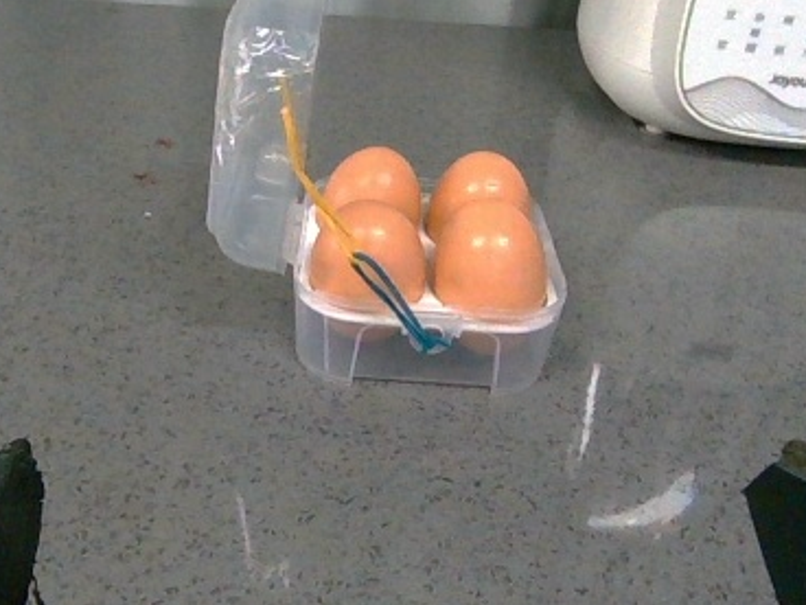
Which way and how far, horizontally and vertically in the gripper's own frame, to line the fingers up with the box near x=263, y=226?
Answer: The gripper should go 2.7 cm left and 6.4 cm down.
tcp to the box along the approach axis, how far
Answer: About 19.6 cm along the axis.
